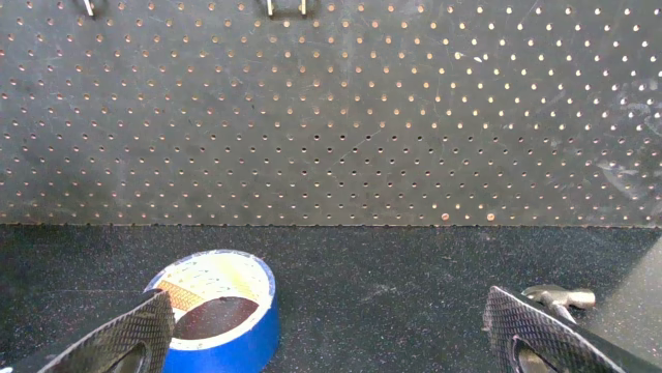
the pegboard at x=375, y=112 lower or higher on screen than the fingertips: Higher
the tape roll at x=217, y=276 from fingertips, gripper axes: 9.5 cm left, 12.2 cm down, 13.8 cm forward
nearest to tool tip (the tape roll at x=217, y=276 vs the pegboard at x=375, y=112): The tape roll
